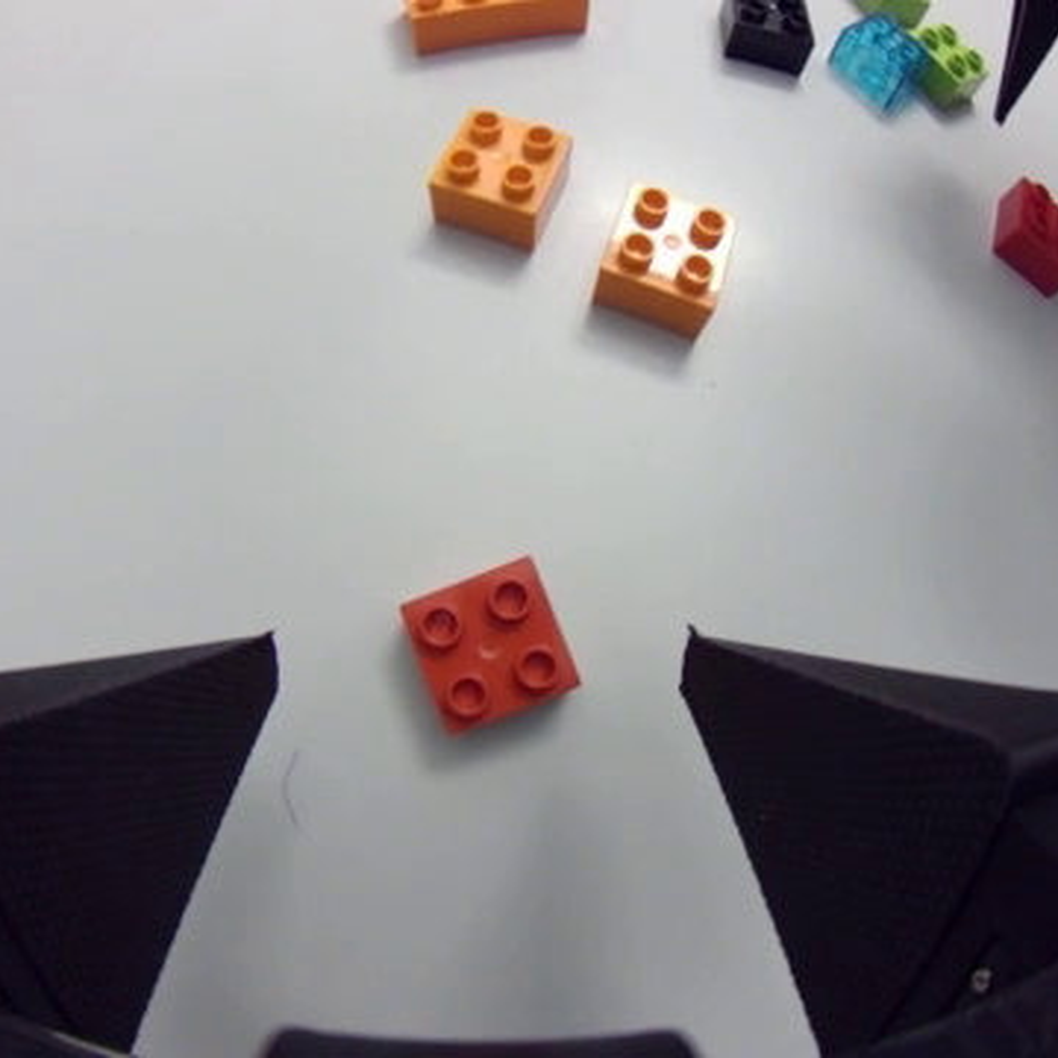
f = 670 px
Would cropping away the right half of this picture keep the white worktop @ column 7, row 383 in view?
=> yes
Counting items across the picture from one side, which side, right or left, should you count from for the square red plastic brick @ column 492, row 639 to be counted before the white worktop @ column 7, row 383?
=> right
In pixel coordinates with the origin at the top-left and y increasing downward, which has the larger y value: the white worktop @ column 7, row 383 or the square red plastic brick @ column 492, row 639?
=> the square red plastic brick
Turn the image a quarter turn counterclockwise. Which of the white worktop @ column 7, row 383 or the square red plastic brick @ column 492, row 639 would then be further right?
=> the square red plastic brick
